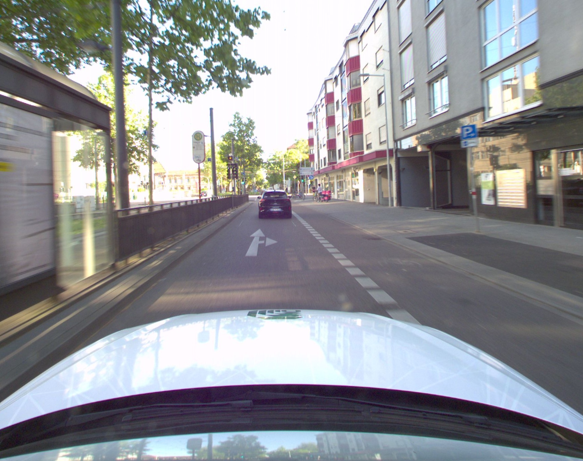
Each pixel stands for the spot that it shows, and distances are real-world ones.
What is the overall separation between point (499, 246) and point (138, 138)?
34.4 m

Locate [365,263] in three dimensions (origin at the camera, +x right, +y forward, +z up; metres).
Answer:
(1.48, 6.91, -0.62)

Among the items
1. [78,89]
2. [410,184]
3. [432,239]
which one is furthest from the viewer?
[410,184]

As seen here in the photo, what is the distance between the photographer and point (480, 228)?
417 inches

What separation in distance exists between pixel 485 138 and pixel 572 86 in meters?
3.76

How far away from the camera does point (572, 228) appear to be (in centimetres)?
977

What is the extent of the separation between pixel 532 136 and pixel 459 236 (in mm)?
4510

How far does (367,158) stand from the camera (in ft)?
78.5

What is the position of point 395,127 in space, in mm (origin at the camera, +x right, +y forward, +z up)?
(6713, 20967, 6605)

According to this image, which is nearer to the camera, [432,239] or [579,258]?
[579,258]

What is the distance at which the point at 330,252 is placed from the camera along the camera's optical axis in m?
7.86

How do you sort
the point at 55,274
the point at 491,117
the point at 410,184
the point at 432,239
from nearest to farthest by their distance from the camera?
the point at 55,274, the point at 432,239, the point at 491,117, the point at 410,184

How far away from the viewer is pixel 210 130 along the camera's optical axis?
19.0m

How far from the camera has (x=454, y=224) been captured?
1185 cm

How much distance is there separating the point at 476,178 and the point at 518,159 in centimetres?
224

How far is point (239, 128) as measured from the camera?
33.0 meters

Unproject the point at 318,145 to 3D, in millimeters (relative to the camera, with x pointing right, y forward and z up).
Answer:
(4235, 51458, 13584)

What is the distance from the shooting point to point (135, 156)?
3416cm

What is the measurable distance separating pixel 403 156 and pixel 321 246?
15183 mm

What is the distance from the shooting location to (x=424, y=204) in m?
21.8

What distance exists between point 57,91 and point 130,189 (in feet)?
12.0

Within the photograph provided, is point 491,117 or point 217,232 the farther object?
point 491,117

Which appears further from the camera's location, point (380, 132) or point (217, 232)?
point (380, 132)
